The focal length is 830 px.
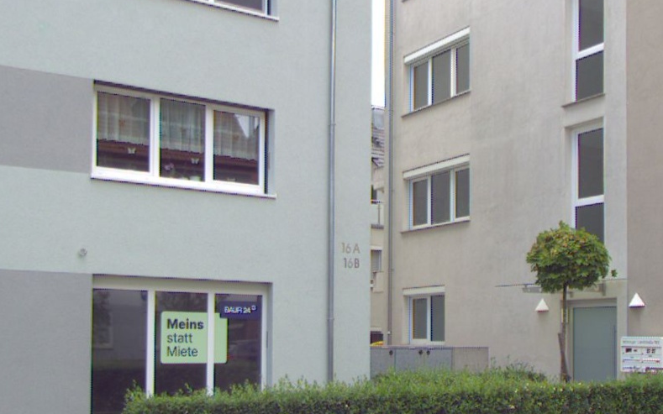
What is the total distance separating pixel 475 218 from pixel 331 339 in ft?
19.1

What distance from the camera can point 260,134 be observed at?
1348 cm

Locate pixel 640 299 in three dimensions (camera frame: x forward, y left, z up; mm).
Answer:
(14397, -5339, -1553)

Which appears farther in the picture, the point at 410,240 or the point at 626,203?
the point at 410,240

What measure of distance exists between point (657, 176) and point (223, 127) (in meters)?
7.37

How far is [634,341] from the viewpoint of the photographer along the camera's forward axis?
45.4 ft

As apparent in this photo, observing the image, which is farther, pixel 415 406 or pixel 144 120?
pixel 144 120

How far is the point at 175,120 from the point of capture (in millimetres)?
12875

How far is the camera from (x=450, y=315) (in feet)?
60.7

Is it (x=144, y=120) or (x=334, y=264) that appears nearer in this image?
(x=144, y=120)

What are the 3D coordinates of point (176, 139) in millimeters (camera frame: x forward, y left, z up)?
(12823, 2389, 974)

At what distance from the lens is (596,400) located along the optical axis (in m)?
9.84

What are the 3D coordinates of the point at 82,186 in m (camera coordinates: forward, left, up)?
(11.62, 3.50, 0.28)

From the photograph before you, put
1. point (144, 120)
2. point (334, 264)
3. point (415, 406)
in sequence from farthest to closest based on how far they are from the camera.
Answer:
point (334, 264) → point (144, 120) → point (415, 406)

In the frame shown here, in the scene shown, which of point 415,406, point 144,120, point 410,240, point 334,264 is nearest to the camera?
point 415,406

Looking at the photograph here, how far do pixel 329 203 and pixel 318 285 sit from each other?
133 cm

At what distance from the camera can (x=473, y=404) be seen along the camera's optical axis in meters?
8.90

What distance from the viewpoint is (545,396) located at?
31.1ft

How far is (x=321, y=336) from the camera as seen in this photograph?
44.0 ft

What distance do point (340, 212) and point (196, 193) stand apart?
101 inches

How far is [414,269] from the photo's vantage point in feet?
64.8

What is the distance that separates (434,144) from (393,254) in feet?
9.10

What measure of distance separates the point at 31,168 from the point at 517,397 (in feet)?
22.9
